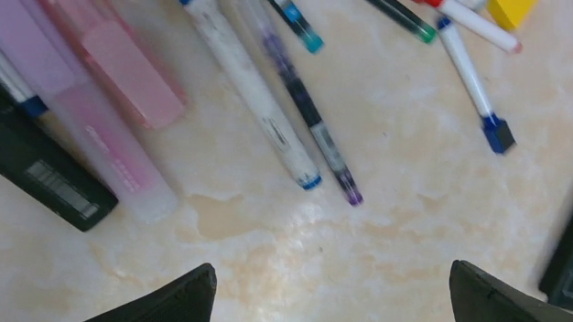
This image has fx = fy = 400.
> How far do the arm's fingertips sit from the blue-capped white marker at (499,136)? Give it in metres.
0.190 m.
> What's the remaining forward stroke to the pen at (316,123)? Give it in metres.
0.109 m.
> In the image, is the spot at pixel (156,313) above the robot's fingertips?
No.
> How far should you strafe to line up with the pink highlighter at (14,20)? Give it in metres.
Left 0.131 m.
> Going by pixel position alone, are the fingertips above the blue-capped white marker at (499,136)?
No.
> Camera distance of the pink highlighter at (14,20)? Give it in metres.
0.159 m.
